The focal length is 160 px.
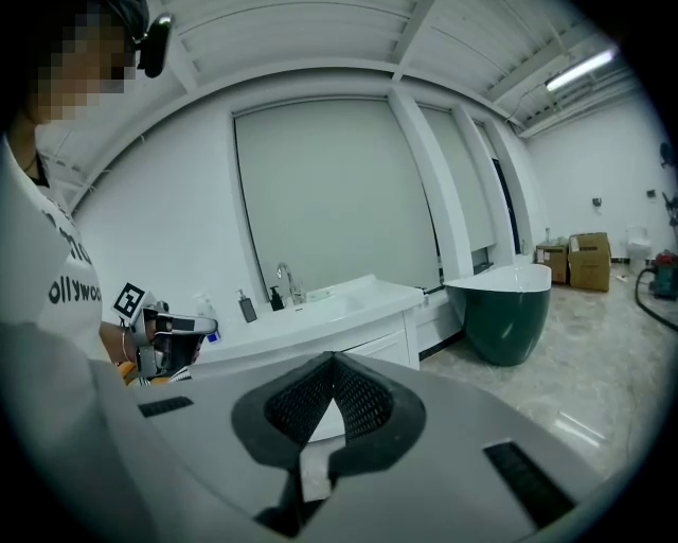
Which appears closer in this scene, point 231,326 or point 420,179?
point 231,326

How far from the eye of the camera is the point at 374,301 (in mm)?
624

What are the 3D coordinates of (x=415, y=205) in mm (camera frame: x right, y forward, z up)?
(714, 1298, 620)

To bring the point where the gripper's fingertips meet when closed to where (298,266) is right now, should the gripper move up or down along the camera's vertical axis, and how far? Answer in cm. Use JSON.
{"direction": "up", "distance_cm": 10.5}

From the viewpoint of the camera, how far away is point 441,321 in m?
1.15

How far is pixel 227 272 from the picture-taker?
904mm

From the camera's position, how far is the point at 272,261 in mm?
1128

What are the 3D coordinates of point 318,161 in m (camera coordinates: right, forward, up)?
(-0.148, 1.131, 0.901)

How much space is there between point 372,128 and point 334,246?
3.957ft

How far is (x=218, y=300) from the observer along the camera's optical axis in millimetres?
899

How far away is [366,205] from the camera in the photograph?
122.0 centimetres

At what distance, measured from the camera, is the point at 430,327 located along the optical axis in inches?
44.87

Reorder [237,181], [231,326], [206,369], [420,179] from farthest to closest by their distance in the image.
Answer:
[420,179], [237,181], [231,326], [206,369]

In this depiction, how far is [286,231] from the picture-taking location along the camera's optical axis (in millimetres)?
1131

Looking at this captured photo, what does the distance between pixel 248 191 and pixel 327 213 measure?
646mm

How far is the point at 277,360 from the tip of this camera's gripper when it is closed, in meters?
0.53

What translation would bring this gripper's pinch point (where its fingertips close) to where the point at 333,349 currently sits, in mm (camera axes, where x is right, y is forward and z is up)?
(-6, 447, -224)

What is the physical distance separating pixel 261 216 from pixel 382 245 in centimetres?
97.5

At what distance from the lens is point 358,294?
2.744 ft

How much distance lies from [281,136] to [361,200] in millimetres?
891

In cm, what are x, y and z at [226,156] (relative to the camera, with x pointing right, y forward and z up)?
(-78.6, 85.2, 83.5)

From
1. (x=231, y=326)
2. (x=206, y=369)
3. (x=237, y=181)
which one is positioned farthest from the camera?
(x=237, y=181)

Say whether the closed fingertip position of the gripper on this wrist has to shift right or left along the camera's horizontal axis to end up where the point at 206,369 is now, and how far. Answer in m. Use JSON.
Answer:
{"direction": "left", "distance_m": 0.509}

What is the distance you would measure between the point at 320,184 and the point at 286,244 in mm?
540

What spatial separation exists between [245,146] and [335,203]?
92.7 centimetres

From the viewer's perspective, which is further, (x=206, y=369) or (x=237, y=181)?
(x=237, y=181)
